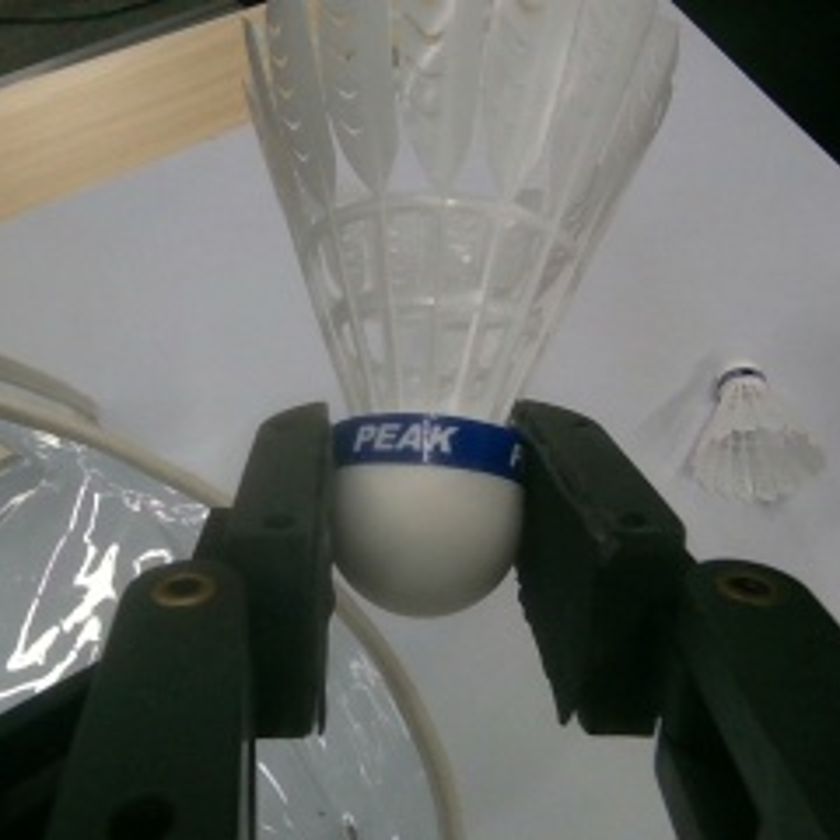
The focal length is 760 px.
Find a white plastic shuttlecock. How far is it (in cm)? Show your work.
Location: (761, 456)
Edge pixels: (698, 476), (785, 410)
Apparent size = sqrt((785 - 698)**2 + (476 - 410)**2) = 109 px
Real size ~ 5.6 cm
Depth = focal length * real size / apparent size = 760 * 5.6 / 109 = 39.0 cm
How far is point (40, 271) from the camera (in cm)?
38.7
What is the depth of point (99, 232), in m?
0.402
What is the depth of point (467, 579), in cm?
8.9
